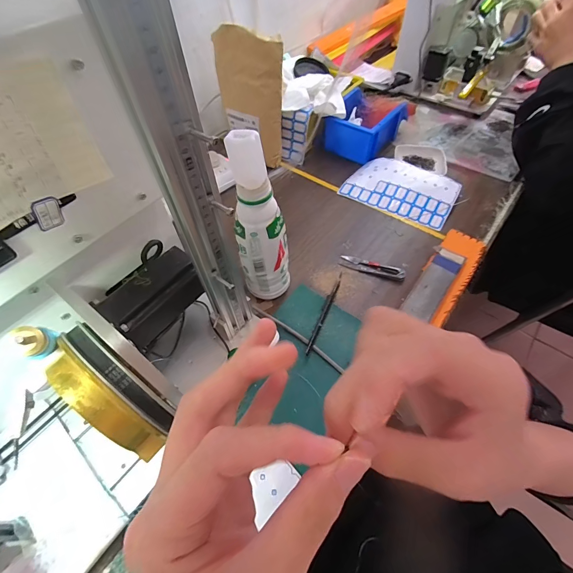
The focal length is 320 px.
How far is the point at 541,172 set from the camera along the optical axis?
59.0cm

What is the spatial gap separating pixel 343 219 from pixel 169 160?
0.417 meters

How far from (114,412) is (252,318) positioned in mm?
235

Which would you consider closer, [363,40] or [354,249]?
[354,249]

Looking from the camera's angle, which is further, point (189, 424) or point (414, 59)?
point (414, 59)

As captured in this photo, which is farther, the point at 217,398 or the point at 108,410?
the point at 108,410

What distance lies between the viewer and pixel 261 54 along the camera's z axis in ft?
1.735

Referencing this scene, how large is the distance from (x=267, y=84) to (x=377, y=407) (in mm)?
591

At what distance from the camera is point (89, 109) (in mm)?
242

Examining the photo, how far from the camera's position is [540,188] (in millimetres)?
606

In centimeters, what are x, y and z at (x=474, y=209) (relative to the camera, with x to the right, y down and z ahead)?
(33.2, -13.5, 57.1)

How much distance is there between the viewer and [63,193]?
25.6 cm

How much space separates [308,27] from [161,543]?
40.12 inches

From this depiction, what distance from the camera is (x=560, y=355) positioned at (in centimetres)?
111.4

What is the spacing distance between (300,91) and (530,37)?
44.5cm

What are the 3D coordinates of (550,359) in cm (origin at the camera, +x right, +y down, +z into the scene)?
(94.3, 26.0, 115.4)

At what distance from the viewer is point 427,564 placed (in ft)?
1.235

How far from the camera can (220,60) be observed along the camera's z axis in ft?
1.896

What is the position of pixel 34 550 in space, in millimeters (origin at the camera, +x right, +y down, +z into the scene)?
(-235, 247, 302)

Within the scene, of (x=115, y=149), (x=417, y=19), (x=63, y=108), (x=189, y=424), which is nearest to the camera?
(x=189, y=424)

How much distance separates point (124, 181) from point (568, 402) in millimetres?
1618

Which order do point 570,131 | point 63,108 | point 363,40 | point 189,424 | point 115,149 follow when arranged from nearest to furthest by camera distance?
point 189,424, point 63,108, point 115,149, point 570,131, point 363,40

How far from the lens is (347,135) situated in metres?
0.637
